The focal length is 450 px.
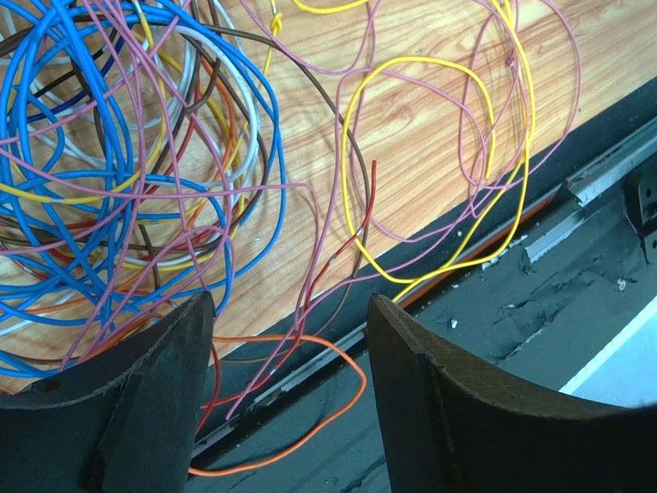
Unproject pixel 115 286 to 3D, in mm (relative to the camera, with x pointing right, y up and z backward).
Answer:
(-78, -15, -156)

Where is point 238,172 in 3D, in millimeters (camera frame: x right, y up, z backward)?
(-33, 27, -162)

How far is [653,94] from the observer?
0.343 m

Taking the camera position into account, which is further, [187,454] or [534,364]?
[534,364]

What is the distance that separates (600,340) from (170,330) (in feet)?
1.051

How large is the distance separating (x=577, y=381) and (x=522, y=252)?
0.115 metres

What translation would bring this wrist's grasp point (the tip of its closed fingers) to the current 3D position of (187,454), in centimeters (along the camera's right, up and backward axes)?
(-2.4, -3.4, 3.6)

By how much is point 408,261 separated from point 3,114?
186 millimetres

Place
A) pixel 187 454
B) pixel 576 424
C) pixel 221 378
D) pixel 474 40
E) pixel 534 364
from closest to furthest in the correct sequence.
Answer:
pixel 576 424, pixel 187 454, pixel 221 378, pixel 474 40, pixel 534 364

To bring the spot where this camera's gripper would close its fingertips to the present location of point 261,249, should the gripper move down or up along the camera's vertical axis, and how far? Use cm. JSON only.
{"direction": "up", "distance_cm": 1.9}

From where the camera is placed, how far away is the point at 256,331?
7.61 inches

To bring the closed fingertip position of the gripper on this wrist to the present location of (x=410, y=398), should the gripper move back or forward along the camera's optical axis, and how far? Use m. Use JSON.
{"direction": "back", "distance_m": 0.051}

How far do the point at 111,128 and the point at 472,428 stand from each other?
121mm

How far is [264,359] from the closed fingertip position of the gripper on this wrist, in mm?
64

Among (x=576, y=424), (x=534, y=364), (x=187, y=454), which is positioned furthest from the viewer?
(x=534, y=364)

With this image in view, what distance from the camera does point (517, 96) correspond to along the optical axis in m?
0.256

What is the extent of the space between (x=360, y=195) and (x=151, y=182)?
0.316 ft

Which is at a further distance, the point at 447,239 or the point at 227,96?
the point at 447,239

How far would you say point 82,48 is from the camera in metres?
0.114

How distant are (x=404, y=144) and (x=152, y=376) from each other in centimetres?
17.1

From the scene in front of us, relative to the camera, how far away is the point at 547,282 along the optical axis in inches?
11.39

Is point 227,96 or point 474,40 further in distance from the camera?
point 474,40

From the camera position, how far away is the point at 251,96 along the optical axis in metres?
0.155

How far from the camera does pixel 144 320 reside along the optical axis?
16.2 cm

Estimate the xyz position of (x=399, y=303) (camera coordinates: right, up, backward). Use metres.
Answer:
(0.037, -0.030, -0.240)

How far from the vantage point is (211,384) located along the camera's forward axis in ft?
0.625

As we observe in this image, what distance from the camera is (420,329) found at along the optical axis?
113 millimetres
